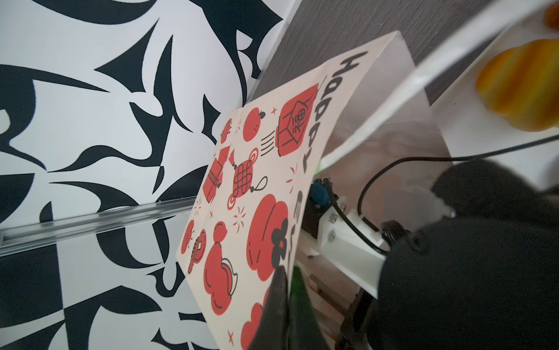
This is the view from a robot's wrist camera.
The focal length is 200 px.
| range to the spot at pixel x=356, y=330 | 13.1 centimetres. |
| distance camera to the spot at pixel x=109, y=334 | 37.1 centimetres. |
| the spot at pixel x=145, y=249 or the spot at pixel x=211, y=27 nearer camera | The spot at pixel x=211, y=27. |
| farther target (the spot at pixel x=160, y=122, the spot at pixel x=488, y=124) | The spot at pixel x=160, y=122. |
